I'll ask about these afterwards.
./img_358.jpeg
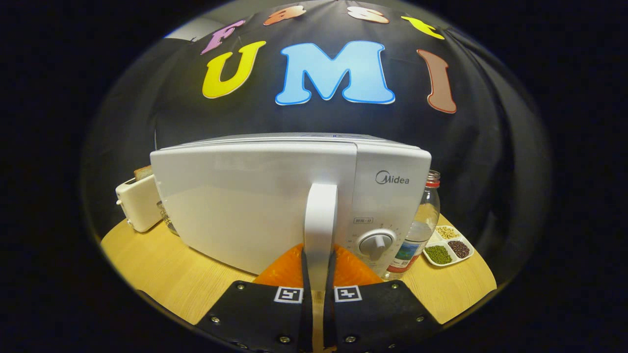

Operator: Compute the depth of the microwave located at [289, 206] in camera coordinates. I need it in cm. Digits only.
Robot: 12.7
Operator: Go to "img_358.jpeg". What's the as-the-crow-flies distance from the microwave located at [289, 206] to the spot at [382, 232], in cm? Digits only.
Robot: 8.9
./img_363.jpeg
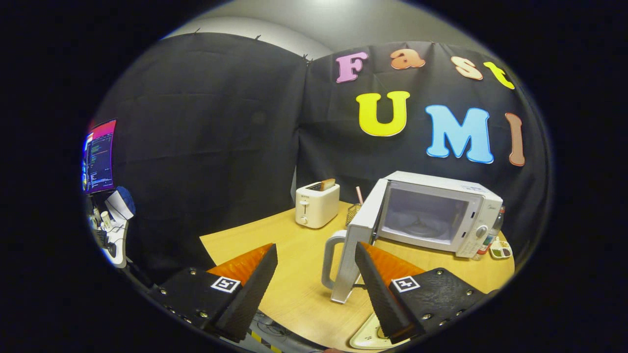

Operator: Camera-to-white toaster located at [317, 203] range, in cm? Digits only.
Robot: 55.7
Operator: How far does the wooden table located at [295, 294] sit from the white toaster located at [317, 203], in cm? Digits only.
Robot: 35.3
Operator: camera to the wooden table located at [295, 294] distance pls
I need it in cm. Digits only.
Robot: 26.8
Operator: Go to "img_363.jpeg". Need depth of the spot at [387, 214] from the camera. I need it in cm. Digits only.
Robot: 47.9
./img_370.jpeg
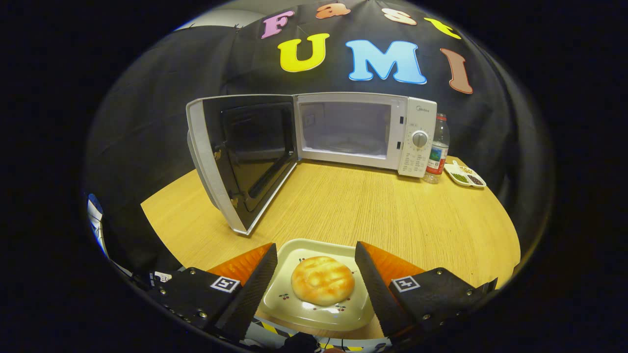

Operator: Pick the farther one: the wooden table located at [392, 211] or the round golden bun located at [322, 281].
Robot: wooden table
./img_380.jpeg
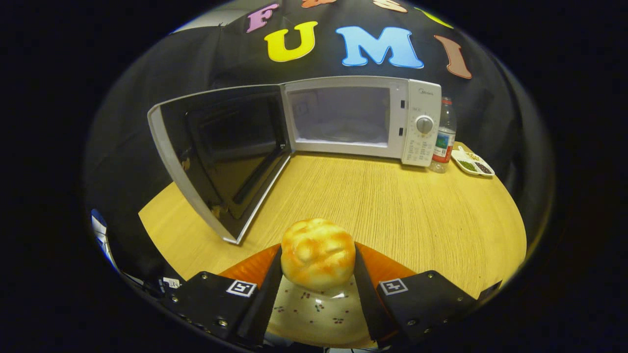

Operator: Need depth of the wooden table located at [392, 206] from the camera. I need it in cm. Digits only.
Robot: 26.2
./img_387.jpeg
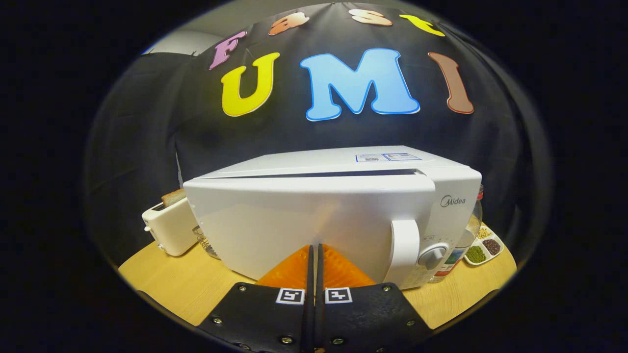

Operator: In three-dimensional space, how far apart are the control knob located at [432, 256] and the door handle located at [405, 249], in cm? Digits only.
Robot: 8.4
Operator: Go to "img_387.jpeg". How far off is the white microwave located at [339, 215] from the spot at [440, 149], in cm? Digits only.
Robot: 46.3
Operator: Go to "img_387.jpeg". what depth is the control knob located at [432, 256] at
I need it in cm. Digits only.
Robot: 12.7
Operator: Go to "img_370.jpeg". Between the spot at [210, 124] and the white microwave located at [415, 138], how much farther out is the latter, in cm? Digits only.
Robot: 18.2
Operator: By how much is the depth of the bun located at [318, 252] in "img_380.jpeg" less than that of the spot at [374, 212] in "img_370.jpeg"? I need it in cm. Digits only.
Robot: 18.8
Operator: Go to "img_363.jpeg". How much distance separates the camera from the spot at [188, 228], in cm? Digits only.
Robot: 63.8
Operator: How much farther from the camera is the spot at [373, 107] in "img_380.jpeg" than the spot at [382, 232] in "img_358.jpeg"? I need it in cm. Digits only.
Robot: 19.2
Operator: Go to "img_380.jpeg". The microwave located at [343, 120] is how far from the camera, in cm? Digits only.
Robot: 38.7
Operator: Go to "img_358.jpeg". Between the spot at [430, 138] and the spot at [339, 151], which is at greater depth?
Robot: spot at [430, 138]
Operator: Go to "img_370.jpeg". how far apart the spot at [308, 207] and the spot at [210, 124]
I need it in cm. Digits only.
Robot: 24.2
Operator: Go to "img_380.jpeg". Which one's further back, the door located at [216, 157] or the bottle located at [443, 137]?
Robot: bottle
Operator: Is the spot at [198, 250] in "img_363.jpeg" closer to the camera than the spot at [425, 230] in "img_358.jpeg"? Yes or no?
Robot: No
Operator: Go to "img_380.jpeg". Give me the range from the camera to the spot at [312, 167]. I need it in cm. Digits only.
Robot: 40.3
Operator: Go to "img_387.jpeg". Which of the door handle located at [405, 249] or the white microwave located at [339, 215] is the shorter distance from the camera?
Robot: door handle
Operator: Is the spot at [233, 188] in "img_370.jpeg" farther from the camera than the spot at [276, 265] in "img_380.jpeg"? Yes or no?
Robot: Yes
